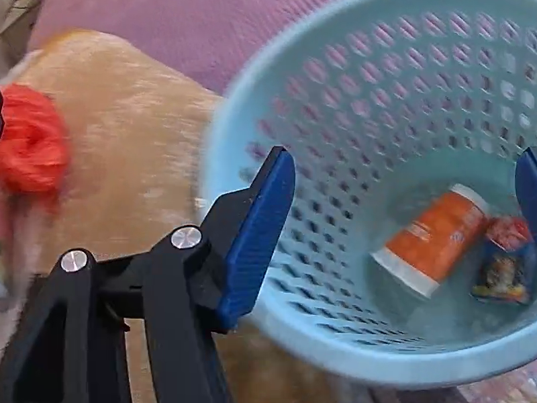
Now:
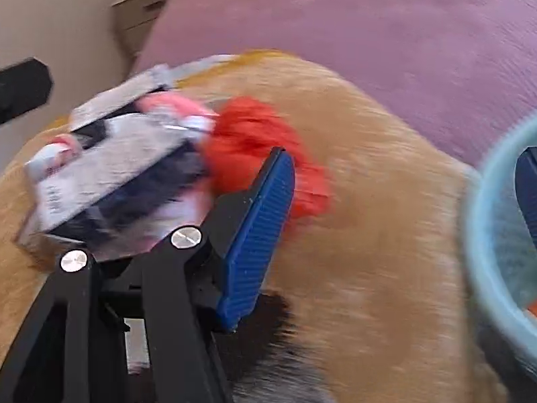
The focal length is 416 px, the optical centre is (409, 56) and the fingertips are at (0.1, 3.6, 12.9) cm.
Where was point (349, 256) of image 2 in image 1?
[92, 226]
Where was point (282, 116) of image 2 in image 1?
[53, 94]
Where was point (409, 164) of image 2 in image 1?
[147, 114]
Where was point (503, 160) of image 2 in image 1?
[265, 82]
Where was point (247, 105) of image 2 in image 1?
[8, 92]
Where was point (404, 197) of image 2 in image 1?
[136, 152]
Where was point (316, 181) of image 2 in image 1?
[50, 151]
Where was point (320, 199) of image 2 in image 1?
[54, 169]
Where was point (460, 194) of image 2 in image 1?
[200, 136]
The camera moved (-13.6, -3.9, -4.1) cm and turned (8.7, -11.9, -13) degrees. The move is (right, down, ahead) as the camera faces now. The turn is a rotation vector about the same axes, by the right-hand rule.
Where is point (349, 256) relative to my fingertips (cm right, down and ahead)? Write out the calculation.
In image 1: (92, 226)
Lens distortion: too large to triangulate
Depth ≈ 24.7 cm
Right of the camera ≈ -4.0 cm
Down from the camera ≈ 13.0 cm
Offset = (right, down, depth) − fingertips = (-4.0, 13.0, 24.7) − (0.1, 3.6, 12.9) = (-4.1, 9.4, 11.8) cm
Is that point where the fingertips would close? no
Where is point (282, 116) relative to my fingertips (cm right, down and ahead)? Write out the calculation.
In image 1: (53, 94)
Lens distortion: too large to triangulate
Depth ≈ 36.6 cm
Right of the camera ≈ -11.6 cm
Down from the camera ≈ 5.5 cm
Offset = (right, down, depth) − fingertips = (-11.6, 5.5, 36.6) − (0.1, 3.6, 12.9) = (-11.7, 1.9, 23.7) cm
Is that point where the fingertips would close? no
